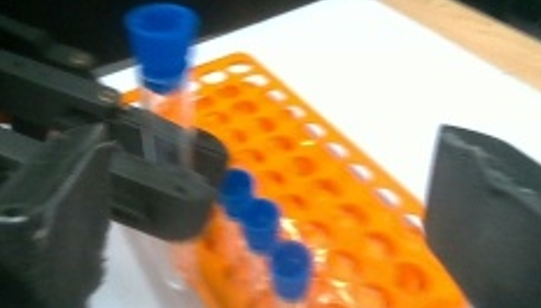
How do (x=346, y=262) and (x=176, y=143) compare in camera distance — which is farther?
(x=346, y=262)

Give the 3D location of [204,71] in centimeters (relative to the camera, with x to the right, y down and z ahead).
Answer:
(-5.2, -6.5, 38.9)

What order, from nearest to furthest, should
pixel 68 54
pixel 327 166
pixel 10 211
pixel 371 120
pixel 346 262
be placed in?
pixel 10 211 < pixel 68 54 < pixel 346 262 < pixel 327 166 < pixel 371 120

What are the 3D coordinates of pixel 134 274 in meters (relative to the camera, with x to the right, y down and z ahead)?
(-0.084, 0.074, 0.307)

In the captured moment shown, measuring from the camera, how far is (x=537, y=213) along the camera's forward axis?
0.078m

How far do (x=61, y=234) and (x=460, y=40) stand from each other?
0.521 metres

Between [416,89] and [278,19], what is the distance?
0.562 feet

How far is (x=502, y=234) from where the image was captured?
0.281ft

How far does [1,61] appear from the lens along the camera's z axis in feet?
0.549

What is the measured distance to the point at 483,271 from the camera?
9.1cm

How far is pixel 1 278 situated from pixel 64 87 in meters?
0.121

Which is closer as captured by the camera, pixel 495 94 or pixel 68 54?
pixel 68 54

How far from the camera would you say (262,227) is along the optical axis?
0.627 ft

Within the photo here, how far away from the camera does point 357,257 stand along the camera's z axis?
261 millimetres

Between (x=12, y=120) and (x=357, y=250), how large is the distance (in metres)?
0.174

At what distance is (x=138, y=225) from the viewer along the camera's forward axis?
15.6cm

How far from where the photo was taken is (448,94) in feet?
1.422
